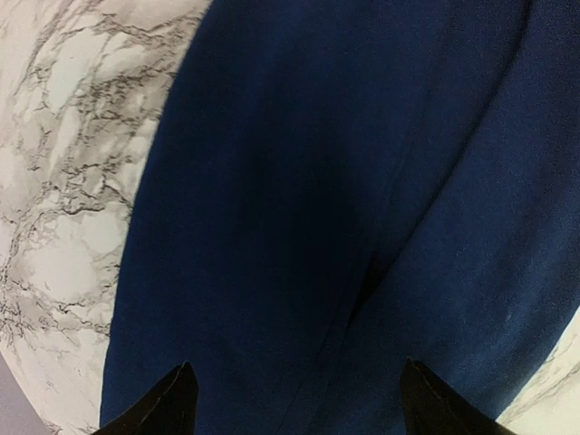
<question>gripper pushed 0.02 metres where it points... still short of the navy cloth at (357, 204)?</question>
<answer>yes</answer>
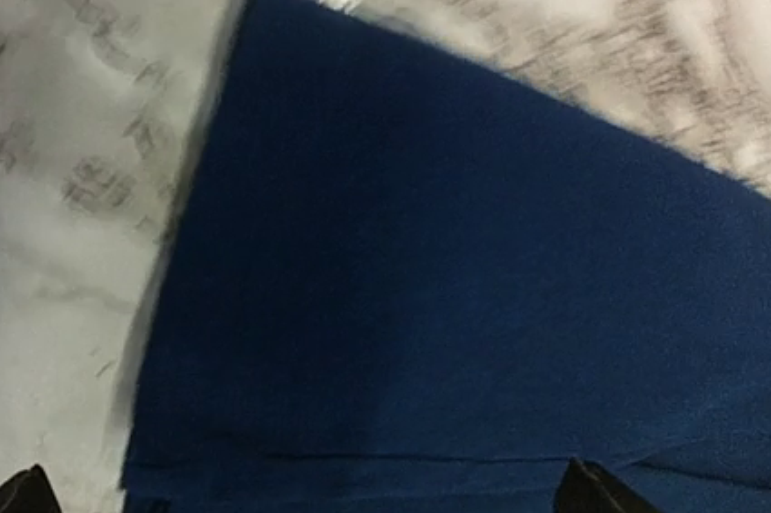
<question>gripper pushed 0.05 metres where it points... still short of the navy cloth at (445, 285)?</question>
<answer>yes</answer>
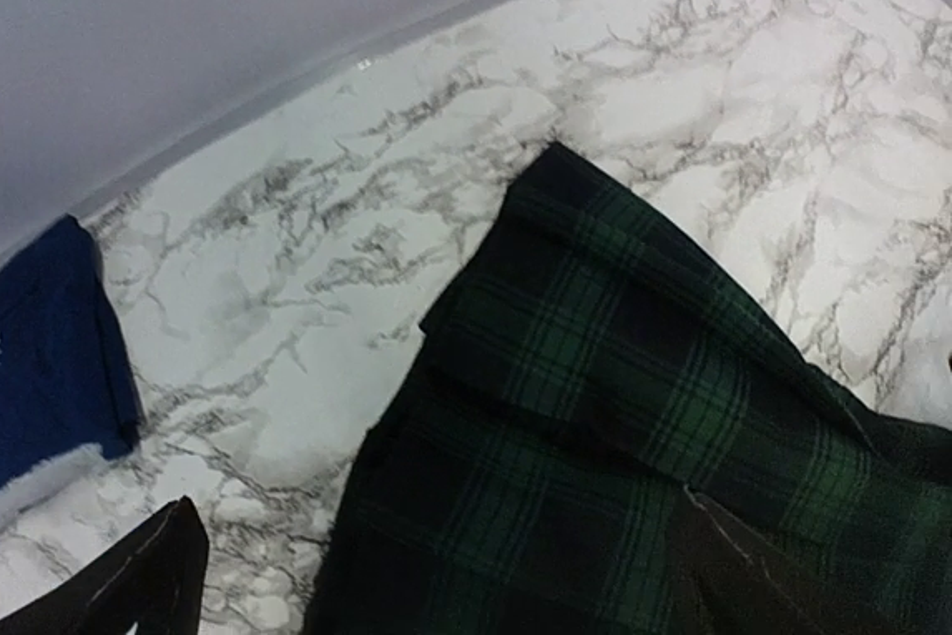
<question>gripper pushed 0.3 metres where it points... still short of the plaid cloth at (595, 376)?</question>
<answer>no</answer>
